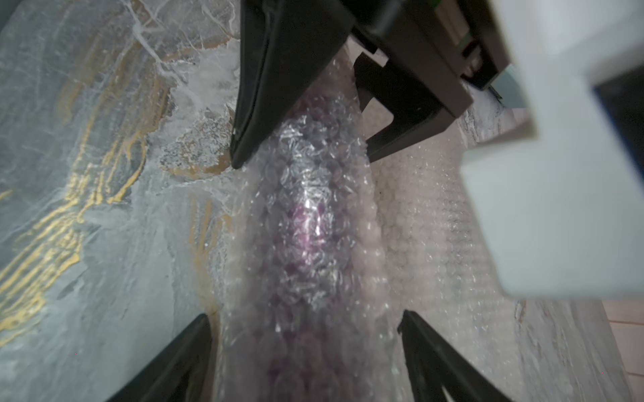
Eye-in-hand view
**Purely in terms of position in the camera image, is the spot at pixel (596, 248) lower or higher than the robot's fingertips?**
higher

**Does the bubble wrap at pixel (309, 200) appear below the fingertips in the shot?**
no

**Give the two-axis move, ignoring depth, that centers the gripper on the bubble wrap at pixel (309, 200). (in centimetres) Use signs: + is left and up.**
+0.1, +4.6

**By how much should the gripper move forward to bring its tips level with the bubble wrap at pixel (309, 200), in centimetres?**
2.0

